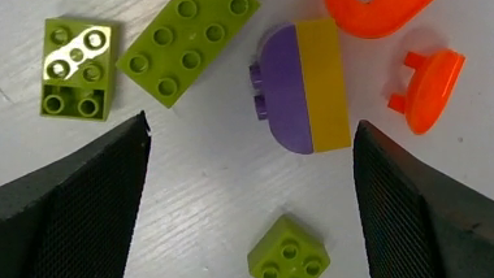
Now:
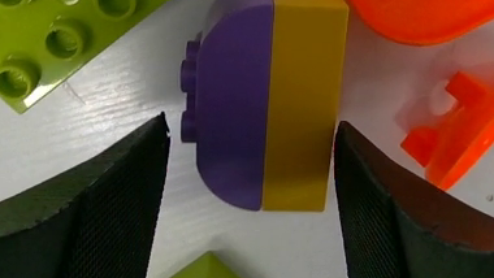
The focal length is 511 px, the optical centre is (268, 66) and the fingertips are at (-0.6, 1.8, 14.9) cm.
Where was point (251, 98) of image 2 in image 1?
[294, 81]
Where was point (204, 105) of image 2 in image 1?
[268, 90]
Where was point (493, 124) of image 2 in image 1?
[442, 81]
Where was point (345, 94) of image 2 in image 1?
[346, 77]
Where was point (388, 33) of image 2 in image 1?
[360, 34]
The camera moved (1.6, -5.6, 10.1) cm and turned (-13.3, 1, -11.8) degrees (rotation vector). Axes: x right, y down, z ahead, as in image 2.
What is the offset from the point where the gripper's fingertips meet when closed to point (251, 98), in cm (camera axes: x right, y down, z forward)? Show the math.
Match in image 1: (294, 81)
Lens distortion: small
Corrected for the turn = (294, 81) rotated by (13.3, -1, 11.8) degrees = (294, -34)
Shift in y = -34 - 98 = -132 px
Pixels from centre = -34 - 66 = -100 px
Depth = (focal length * move down - pixels from centre * move ahead) / shift = (511 * (-5.6) - (-100) * 10.1) / (-132) = (-2861.6 - (-1010)) / (-132) = -1851.6 / (-132) = 14.0 cm
Right of the camera = (x - centre x) * depth / focal length = (251 - 268) * 14.0 / 511 = -0.5 cm
Down from the camera = (y - centre y) * depth / focal length = (98 - 66) * 14.0 / 511 = 0.9 cm
From the fingertips = (right, down, depth) - fingertips = (-0.5, 0.9, 14.0) - (-0.6, 1.8, 14.9) = (0.1, -0.9, -0.9) cm
Between the fingers? maybe
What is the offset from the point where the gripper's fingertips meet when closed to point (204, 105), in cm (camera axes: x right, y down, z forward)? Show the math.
Match in image 1: (268, 90)
Lens distortion: small
Corrected for the turn = (268, 90) rotated by (13.3, -1, 11.8) degrees = (266, -30)
Shift in y = -30 - 105 = -135 px
Pixels from centre = -30 - 66 = -96 px
Depth = (focal length * move down - pixels from centre * move ahead) / shift = (511 * (-5.6) - (-96) * 10.1) / (-135) = (-2861.6 - (-969.6)) / (-135) = -1892 / (-135) = 14.0 cm
Right of the camera = (x - centre x) * depth / focal length = (204 - 268) * 14.0 / 511 = -1.8 cm
Down from the camera = (y - centre y) * depth / focal length = (105 - 66) * 14.0 / 511 = 1.1 cm
From the fingertips = (right, down, depth) - fingertips = (-1.8, 1.1, 14.0) - (-0.6, 1.8, 14.9) = (-1.2, -0.7, -0.9) cm
Between the fingers? maybe
